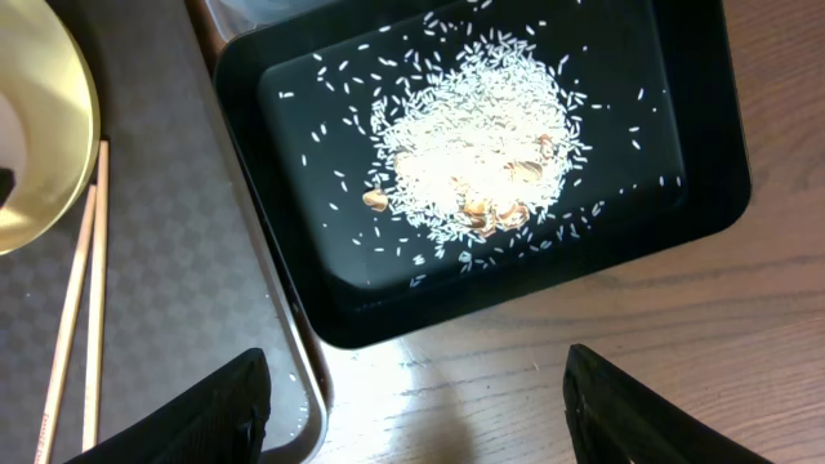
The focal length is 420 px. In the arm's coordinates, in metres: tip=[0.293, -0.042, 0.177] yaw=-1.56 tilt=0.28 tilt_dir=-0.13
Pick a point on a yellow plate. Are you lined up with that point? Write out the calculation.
Yellow plate: at (47, 85)
Going straight down, the gripper lands at: (398, 239)
Offset right in the picture ≈ -0.211 m
Offset up in the picture ≈ 0.094 m
Picture right, in the arm's axes = (cos(yaw), sin(yaw)) = (cos(-1.56), sin(-1.56)) = (0.011, -1.000)
Picture up, in the arm's axes = (-sin(yaw), cos(yaw)) = (1.000, 0.011)
Move = offset right × picture right + offset up × picture up = -0.211 × (0.011, -1.000) + 0.094 × (1.000, 0.011) = (0.092, 0.212) m
New position = tip + move = (0.293, -0.042) + (0.092, 0.212) = (0.385, 0.170) m
Distance to move = √(0.092² + 0.212²) = 0.231 m
Lined up (within 0.02 m)? 0.231 ≥ 0.02, so no
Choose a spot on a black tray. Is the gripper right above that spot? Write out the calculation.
Black tray: at (649, 45)
Going straight down, the gripper lands at: (398, 239)
Offset right in the picture ≈ 0.156 m
Offset up in the picture ≈ 0.125 m
Picture right, in the arm's axes = (cos(yaw), sin(yaw)) = (cos(-1.56), sin(-1.56)) = (0.011, -1.000)
Picture up, in the arm's axes = (-sin(yaw), cos(yaw)) = (1.000, 0.011)
Move = offset right × picture right + offset up × picture up = 0.156 × (0.011, -1.000) + 0.125 × (1.000, 0.011) = (0.127, -0.155) m
New position = tip + move = (0.293, -0.042) + (0.127, -0.155) = (0.420, -0.197) m
Distance to move = √(0.127² + (-0.155)²) = 0.200 m
Lined up (within 0.02 m)? 0.200 ≥ 0.02, so no
